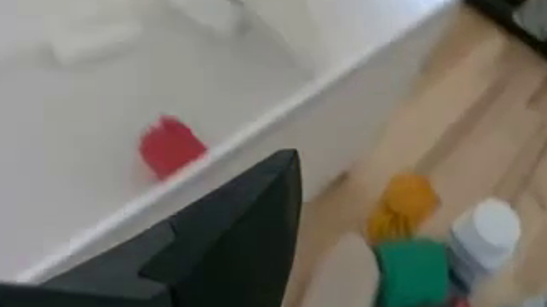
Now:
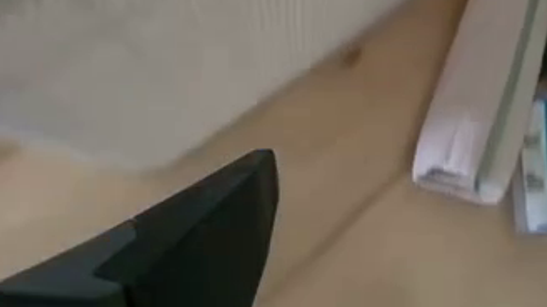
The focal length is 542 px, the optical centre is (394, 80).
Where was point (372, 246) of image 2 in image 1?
out of view
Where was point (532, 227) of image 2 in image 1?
out of view
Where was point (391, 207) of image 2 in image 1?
out of view
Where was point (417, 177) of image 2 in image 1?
out of view
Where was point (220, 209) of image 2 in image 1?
on the gripper
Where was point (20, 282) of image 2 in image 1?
on the gripper
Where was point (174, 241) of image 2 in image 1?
on the gripper
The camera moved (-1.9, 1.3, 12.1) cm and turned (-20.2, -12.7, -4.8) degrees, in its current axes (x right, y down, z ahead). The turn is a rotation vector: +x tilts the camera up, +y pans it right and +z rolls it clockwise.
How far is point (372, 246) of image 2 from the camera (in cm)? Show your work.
Match in image 1: out of view, so can't triangulate
Estimated depth ≈ 28.8 cm
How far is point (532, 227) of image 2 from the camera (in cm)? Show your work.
Match in image 1: out of view, so can't triangulate
Estimated depth ≈ 28.2 cm
